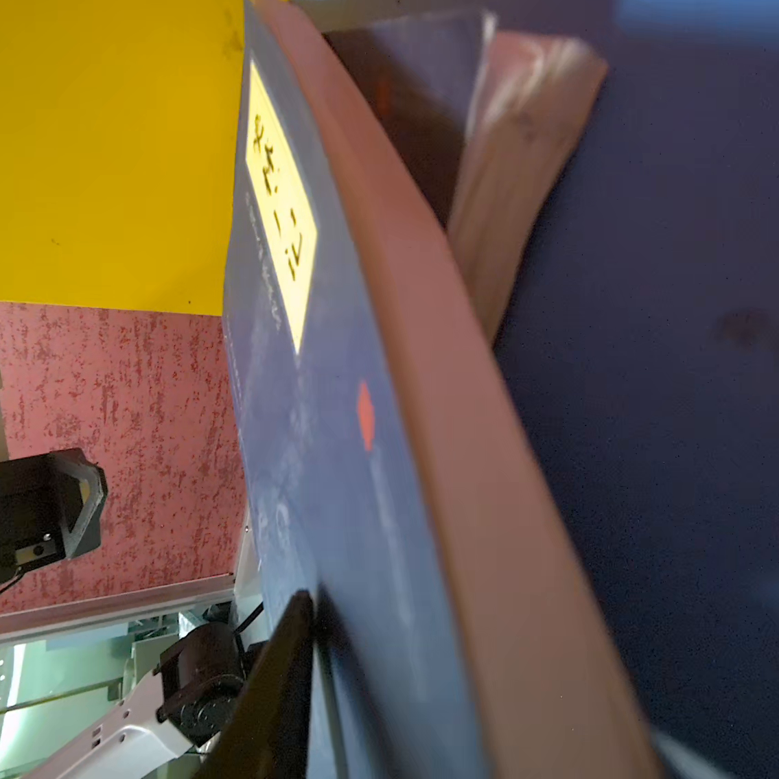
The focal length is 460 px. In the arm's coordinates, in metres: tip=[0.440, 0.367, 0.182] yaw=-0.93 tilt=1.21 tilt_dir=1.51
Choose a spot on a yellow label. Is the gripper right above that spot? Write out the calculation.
Yellow label: pixel (294, 257)
Where the gripper would land: (352, 619)
Error right in the picture ≈ 0.004 m
Error up in the picture ≈ 0.069 m
Picture right, in the arm's axes = (cos(yaw), sin(yaw)) = (cos(-0.93), sin(-0.93)) = (0.598, -0.802)
Picture up, in the arm's axes = (-sin(yaw), cos(yaw)) = (0.802, 0.598)
Move = error right × picture right + error up × picture up = 0.004 × (0.598, -0.802) + 0.069 × (0.802, 0.598) = (0.058, 0.038) m
Goal = tip + move = (0.440, 0.367) + (0.058, 0.038) = (0.498, 0.405) m
Length of the move = √(0.058² + 0.038²) = 0.069 m
Lined up (within 0.02 m)? 0.069 ≥ 0.02, so no
